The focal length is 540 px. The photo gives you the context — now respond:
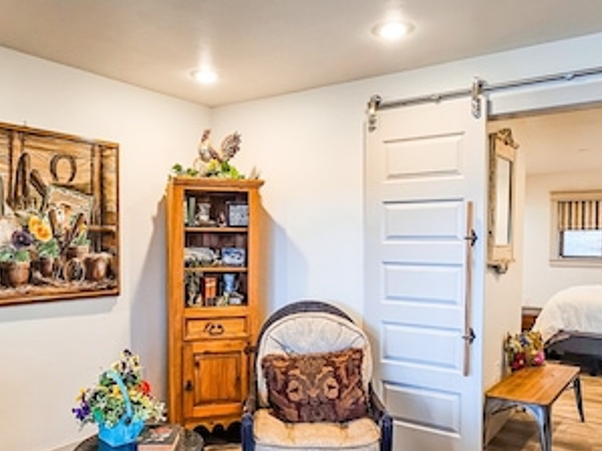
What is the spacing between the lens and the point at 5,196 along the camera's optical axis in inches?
111

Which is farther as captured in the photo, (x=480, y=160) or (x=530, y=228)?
(x=530, y=228)

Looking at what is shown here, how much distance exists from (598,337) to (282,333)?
159 inches

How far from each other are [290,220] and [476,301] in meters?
1.36

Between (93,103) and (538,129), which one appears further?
(538,129)

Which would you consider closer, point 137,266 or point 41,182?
point 41,182

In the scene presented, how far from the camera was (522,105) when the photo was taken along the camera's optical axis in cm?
294

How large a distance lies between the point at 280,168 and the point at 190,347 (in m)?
1.38

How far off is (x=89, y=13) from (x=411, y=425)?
280 centimetres

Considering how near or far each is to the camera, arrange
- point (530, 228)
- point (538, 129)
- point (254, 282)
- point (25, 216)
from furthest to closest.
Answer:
1. point (530, 228)
2. point (538, 129)
3. point (254, 282)
4. point (25, 216)

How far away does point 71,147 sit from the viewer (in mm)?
3140

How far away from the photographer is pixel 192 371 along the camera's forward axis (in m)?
3.44

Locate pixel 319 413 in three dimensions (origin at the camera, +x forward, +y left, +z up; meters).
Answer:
(2.68, -0.09, -0.96)

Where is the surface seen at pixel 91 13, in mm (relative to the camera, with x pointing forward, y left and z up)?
(2408, 943, 946)

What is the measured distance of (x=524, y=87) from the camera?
2933 mm

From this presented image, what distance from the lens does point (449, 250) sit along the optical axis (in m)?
3.07

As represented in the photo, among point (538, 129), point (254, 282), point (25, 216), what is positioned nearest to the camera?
point (25, 216)

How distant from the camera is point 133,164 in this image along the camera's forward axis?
140 inches

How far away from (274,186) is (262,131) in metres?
0.40

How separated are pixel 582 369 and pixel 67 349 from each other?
5.18m

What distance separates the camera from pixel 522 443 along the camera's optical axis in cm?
368

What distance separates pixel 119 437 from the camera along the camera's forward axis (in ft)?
6.47

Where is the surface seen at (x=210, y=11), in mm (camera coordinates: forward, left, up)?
(2401, 407, 940)
